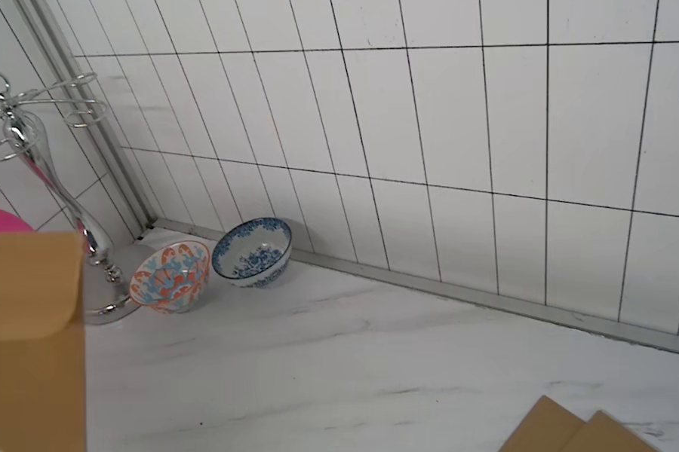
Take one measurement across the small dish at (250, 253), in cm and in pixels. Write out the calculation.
True size ≈ 11.2 cm
Opposite edges: (213, 250), (290, 254)
Size in pixels = sqrt((290 - 213)^2 + (254 - 250)^2) = 77 px
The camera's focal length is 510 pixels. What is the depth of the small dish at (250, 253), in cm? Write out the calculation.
Depth = focal length * true size / size in pixels = 510 * 11.2 / 77 = 74.2 cm
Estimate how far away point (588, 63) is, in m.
0.41
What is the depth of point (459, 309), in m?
0.63
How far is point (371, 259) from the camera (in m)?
0.72
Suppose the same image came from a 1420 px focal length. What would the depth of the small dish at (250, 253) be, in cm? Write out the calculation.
Depth = focal length * true size / size in pixels = 1420 * 11.2 / 77 = 206.5 cm
